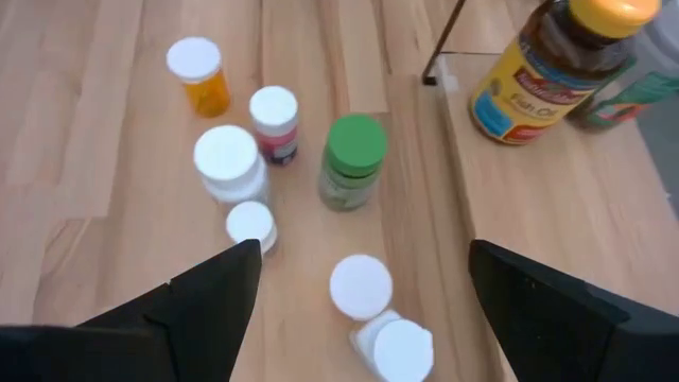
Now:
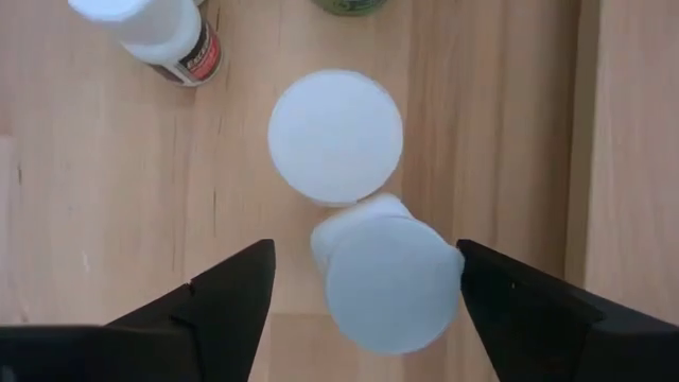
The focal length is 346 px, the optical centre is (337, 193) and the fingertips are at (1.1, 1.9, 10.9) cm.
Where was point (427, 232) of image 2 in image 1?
[413, 326]
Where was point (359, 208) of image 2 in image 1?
[376, 318]
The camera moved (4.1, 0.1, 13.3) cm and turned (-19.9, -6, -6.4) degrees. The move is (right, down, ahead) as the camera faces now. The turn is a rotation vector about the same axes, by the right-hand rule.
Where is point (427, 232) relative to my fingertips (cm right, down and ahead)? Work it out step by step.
In image 1: (413, 326)
Lens distortion: small
With the camera's turn undone = (413, 326) rotated by (19.9, 6, 6.4) degrees = (437, 211)
Parallax in y = 211 − 232 = -21 px
Pixels from centre = 211 − 193 = 18 px
Depth = (focal length × move down − pixels from centre × move ahead) / parallax = (346 × 0.1 − 18 × 13.3) / (-21) = (34.6 − 239.4) / (-21) = -204.8 / (-21) = 9.8 cm
Right of the camera = (x − centre x) × depth / focal length = (427 − 337) × 9.8 / 346 = 2.5 cm
Down from the camera = (y − centre y) × depth / focal length = (232 − 193) × 9.8 / 346 = 1.1 cm
Offset = (right, down, depth) − fingertips = (2.5, 1.1, 9.8) − (1.1, 1.9, 10.9) = (1.4, -0.8, -1.1) cm
Between the fingers? maybe
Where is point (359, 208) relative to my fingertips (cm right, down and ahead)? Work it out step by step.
In image 1: (376, 318)
Lens distortion: small
With the camera's turn undone = (376, 318) rotated by (19.9, 6, 6.4) degrees = (403, 199)
Parallax in x = 403 − 359 = 44 px
Pixels from centre = 403 − 337 = 66 px
Depth = (focal length × move right − pixels from centre × move ahead) / parallax = (346 × 4.1 − 66 × 13.3) / 44 = (1418.6 − 877.8) / 44 = 540.8 / 44 = 12.3 cm
Right of the camera = (x − centre x) × depth / focal length = (359 − 337) × 12.3 / 346 = 0.8 cm
Down from the camera = (y − centre y) × depth / focal length = (208 − 193) × 12.3 / 346 = 0.5 cm
Offset = (right, down, depth) − fingertips = (0.8, 0.5, 12.3) − (1.1, 1.9, 10.9) = (-0.3, -1.4, 1.4) cm
Between the fingers? no
